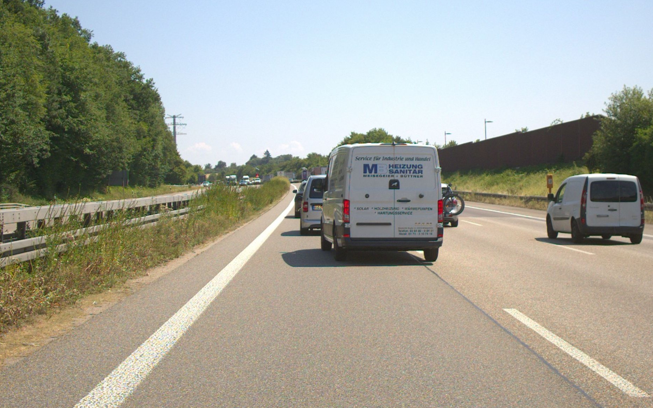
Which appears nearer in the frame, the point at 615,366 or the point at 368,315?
the point at 615,366

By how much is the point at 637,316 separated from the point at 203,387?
685 centimetres

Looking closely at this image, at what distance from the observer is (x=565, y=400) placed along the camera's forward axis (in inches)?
341

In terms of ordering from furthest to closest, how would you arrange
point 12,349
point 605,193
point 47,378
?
point 605,193, point 12,349, point 47,378

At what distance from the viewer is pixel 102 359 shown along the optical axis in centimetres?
1060

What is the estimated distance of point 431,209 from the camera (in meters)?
21.6

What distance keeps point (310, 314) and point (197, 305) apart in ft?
5.48

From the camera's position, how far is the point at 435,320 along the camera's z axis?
45.0 feet

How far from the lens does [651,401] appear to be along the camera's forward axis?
8.64m

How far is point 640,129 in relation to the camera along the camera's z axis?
63.8 m

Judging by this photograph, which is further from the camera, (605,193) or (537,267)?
(605,193)

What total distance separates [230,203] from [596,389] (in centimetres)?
3386

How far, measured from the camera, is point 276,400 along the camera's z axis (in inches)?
340

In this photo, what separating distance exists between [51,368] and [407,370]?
9.70 feet

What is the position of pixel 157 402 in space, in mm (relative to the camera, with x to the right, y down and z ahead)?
(-1199, 1399, 8523)

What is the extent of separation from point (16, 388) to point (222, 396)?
1.61 meters

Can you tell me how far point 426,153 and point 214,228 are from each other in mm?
12815

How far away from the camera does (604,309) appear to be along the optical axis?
49.2ft

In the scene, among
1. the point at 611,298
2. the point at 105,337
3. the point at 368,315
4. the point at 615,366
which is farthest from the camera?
the point at 611,298

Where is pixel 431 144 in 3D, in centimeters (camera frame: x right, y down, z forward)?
(193, -107, 2198)

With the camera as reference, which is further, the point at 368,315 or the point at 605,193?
the point at 605,193

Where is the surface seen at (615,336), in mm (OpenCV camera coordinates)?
(2967, 1354, 12379)

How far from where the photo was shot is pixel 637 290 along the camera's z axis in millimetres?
17798
